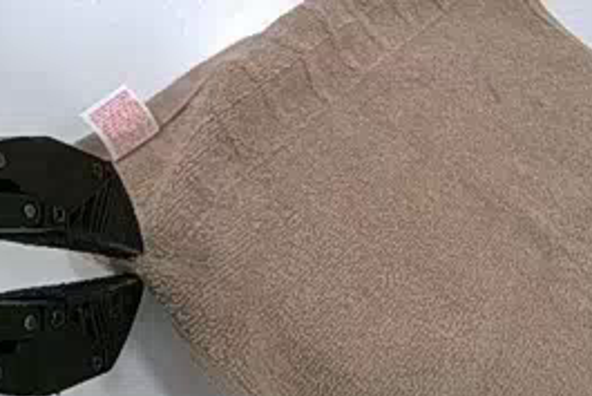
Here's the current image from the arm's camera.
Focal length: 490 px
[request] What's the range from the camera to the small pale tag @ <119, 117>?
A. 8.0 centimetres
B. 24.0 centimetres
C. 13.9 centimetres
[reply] B
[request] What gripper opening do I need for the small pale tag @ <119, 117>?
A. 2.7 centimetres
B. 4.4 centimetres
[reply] A
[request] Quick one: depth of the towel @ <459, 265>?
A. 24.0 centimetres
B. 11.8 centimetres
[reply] A
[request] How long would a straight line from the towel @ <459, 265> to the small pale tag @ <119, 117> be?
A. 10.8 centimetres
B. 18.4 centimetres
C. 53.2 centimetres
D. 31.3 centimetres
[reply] B
